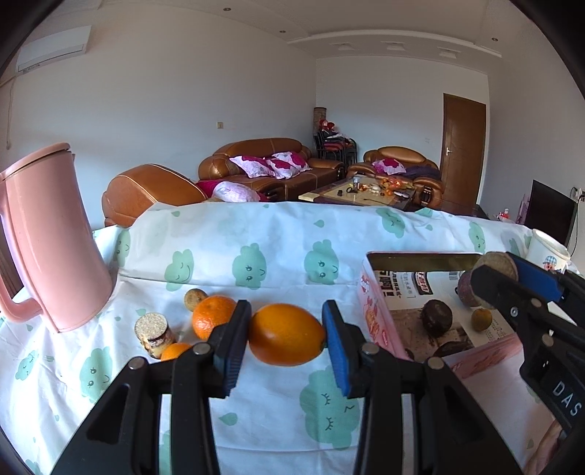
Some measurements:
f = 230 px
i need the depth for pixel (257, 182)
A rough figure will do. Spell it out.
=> Seven feet
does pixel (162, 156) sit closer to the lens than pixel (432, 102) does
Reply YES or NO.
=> YES
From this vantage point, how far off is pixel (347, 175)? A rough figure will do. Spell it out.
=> Eleven feet
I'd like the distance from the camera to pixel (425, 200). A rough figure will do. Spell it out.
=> Nine feet
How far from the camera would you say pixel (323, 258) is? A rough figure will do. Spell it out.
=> One foot
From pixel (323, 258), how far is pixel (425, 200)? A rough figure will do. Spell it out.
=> Eleven feet
